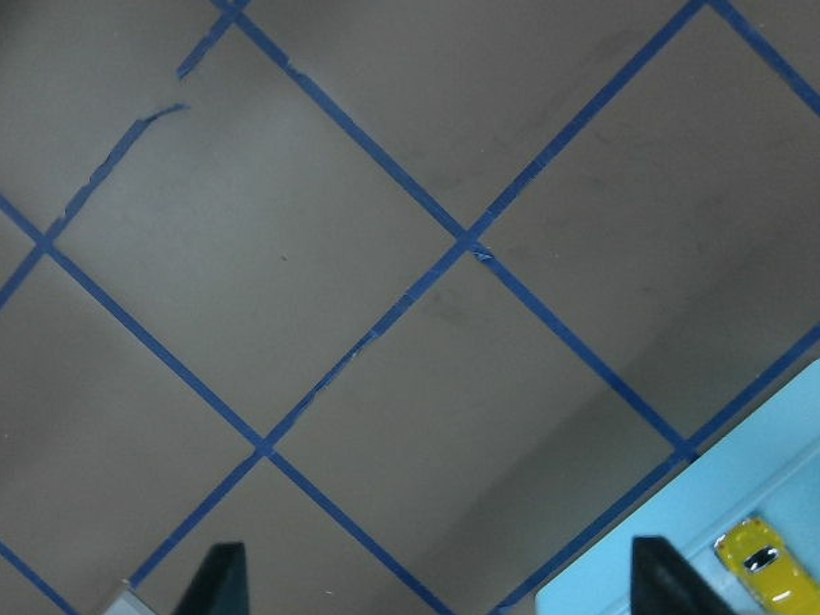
Operator: fingertips to the car, forward component along the tool axis only?
[A] 0.081 m
[B] 0.156 m
[C] 0.301 m
[D] 0.042 m
Robot: C
Operator: Does the end effector have to travel left to line up with the car?
[A] Yes
[B] No
Robot: B
